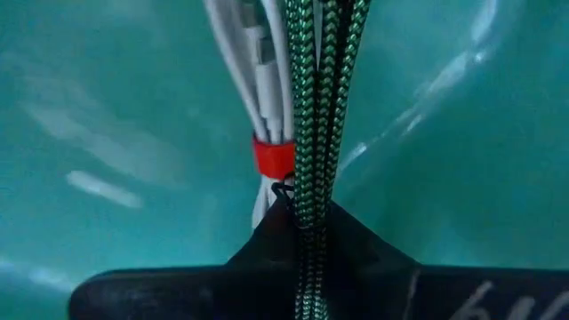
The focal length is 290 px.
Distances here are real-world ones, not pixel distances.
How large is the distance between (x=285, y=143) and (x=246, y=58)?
0.098ft

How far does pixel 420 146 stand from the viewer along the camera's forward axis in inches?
4.81

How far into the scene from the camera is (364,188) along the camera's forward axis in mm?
133

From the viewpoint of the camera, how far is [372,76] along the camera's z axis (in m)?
0.12

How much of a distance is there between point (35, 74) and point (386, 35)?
0.412 feet

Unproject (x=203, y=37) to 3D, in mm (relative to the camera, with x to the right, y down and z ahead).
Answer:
(-30, -44, 102)

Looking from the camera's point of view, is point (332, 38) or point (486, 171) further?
point (486, 171)

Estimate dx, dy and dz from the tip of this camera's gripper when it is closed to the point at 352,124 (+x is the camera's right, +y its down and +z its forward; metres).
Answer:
(0.018, -0.035, 0.013)

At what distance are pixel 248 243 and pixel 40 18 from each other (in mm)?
96

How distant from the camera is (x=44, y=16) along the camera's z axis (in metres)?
0.09

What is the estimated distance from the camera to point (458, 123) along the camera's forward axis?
11.6 centimetres

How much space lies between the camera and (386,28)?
108 millimetres

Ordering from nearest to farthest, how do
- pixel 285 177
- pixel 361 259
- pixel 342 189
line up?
1. pixel 361 259
2. pixel 285 177
3. pixel 342 189

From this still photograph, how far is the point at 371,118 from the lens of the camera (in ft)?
0.40

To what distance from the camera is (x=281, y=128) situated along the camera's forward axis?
0.10 m

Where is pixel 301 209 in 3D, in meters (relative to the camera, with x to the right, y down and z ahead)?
(0.005, 0.014, 0.087)

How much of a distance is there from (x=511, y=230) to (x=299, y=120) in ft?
0.33

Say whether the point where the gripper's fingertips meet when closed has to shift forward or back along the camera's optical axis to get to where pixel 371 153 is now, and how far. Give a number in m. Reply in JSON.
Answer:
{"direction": "forward", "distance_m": 0.019}

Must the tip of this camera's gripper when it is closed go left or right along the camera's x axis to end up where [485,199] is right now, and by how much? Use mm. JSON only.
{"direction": "right", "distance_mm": 72}

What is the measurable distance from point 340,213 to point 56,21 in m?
0.11

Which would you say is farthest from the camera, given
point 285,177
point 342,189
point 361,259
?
point 342,189

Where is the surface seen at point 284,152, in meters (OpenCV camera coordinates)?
(-0.001, -0.003, 0.093)

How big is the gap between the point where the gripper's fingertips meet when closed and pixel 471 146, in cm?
7.0

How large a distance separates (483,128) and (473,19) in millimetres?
42

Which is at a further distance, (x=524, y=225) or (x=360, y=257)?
(x=524, y=225)

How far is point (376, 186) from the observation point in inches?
5.17

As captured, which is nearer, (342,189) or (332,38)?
(332,38)
